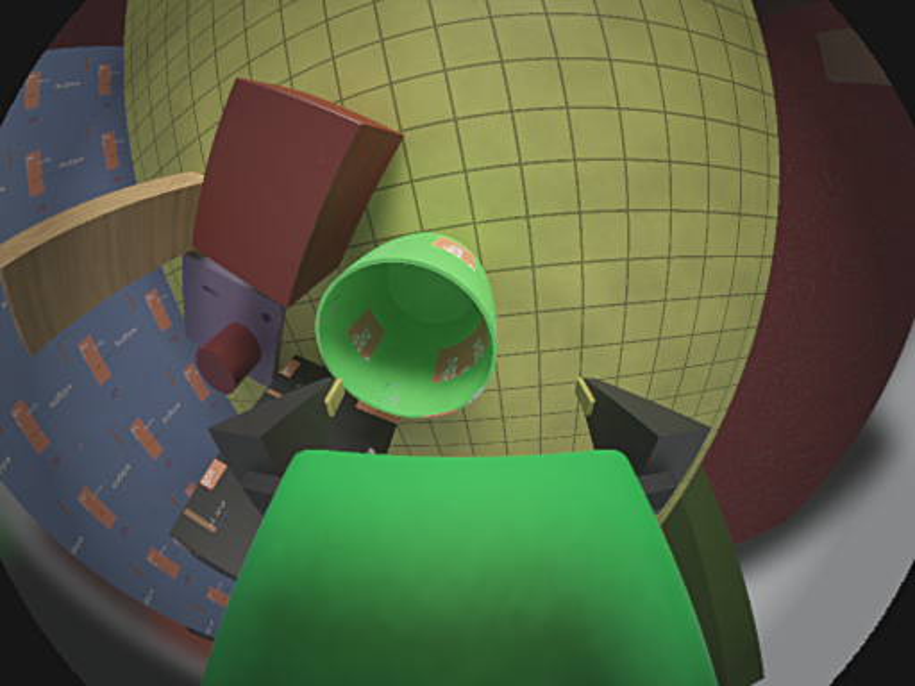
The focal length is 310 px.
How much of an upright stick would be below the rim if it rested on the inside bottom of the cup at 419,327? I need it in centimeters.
8.3
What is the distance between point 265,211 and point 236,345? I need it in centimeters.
15.2
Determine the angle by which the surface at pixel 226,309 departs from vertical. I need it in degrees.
90
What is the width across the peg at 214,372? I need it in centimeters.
4.9
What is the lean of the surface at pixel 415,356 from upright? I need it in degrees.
7
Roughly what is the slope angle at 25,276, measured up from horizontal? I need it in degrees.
90
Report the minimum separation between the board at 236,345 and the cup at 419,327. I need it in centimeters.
9.0
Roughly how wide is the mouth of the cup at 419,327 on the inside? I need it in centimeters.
8.1
